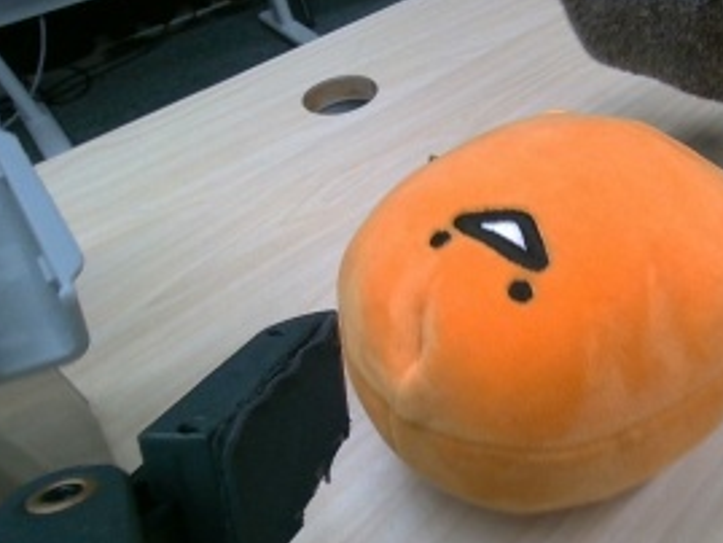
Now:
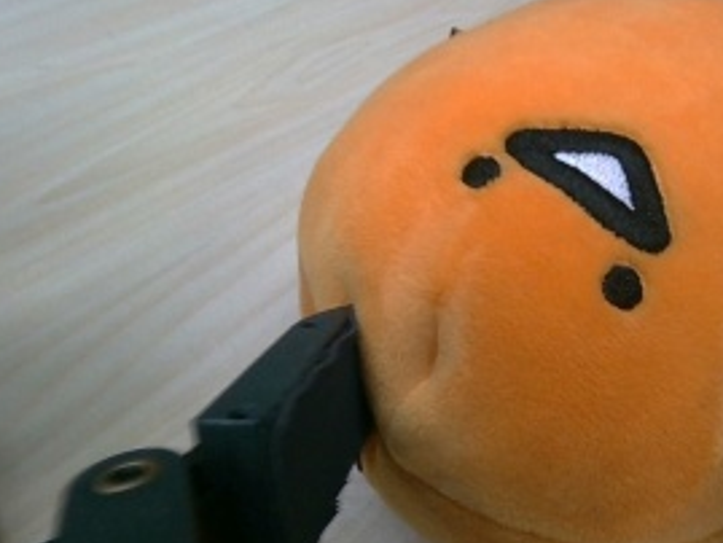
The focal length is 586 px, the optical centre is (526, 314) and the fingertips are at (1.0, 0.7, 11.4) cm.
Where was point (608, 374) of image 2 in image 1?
[514, 338]
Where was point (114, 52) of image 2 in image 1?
[189, 195]
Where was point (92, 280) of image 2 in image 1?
[188, 357]
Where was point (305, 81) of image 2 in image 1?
[330, 200]
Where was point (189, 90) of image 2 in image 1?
[246, 215]
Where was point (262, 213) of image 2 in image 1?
[306, 298]
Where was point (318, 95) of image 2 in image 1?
[340, 209]
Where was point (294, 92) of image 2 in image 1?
[323, 209]
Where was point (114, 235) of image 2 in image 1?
[202, 324]
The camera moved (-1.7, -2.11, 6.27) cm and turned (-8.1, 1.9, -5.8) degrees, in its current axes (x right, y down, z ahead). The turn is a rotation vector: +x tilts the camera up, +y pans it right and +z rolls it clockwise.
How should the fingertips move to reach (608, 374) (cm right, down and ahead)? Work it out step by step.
Match in image 1: (514, 338)
Lens distortion: small
Without the rotation = (514, 338) rotated by (8.1, -1.9, 5.8) degrees = (496, 253)
Shift in y = 253 − 374 = -121 px
Pixels from centre = 253 − 314 = -61 px
Depth = (focal length × move down − pixels from centre × move ahead) ÷ shift = (586 × (-2.11) − (-61) × 6.27) ÷ (-121) = (-1236.46 − (-382.47)) ÷ (-121) = -853.99 ÷ (-121) = 7.1 cm
Right of the camera = (x − centre x) × depth ÷ focal length = (608 − 526) × 7.1 ÷ 586 = 1.0 cm
Down from the camera = (y − centre y) × depth ÷ focal length = (374 − 314) × 7.1 ÷ 586 = 0.7 cm
From the fingertips = (right, down, depth) − fingertips = (1.0, 0.7, 7.1) − (1.0, 0.7, 11.4) = (0.0, 0.0, -4.3) cm
Between the fingers? maybe
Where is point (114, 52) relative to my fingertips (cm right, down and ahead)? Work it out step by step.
Match in image 1: (189, 195)
Lens distortion: small
Without the rotation = (189, 195) rotated by (8.1, -1.9, 5.8) degrees = (166, 65)
Shift in x = 166 − 114 = 52 px
Pixels from centre = 166 − 526 = -360 px
Depth = (focal length × move right − pixels from centre × move ahead) ÷ shift = (586 × (-1.7) − (-360) × 6.27) ÷ 52 = (-996.2 − (-2257.2)) ÷ 52 = 1261 ÷ 52 = 24.2 cm
Right of the camera ≈ -17.3 cm
Down from the camera ≈ -11.0 cm
From the fingertips = (right, down, depth) − fingertips = (-17.3, -11.0, 24.2) − (1.0, 0.7, 11.4) = (-18.3, -11.7, 12.8) cm
Between the fingers? no
